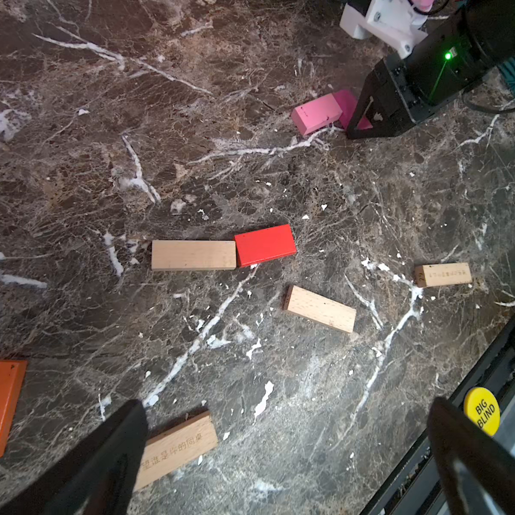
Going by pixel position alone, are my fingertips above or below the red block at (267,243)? Below.
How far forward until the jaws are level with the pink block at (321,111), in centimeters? 32.4 centimeters.
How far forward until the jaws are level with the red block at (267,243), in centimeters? 20.2 centimeters.
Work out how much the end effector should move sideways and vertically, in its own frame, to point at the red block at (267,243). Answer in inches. Left 0.7 inches, down 1.5 inches.
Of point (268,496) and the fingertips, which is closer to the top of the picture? The fingertips.
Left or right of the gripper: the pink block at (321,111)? Right.
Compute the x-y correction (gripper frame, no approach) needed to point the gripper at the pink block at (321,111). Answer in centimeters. Right 4.6 centimeters, up 7.0 centimeters.
